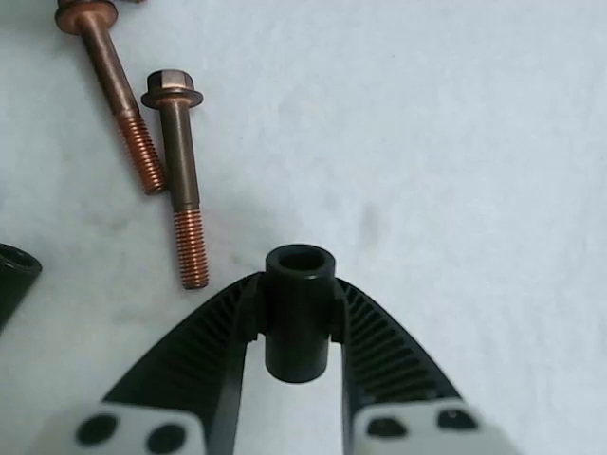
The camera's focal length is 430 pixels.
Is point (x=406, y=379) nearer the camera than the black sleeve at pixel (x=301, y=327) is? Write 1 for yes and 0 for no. 1
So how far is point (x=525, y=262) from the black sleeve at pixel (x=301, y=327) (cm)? roughly 9.1cm
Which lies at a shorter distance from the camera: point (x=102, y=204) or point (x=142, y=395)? point (x=142, y=395)
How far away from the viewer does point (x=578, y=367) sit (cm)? roughly 15.6cm
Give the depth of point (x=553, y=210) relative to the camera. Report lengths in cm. roughly 16.0cm
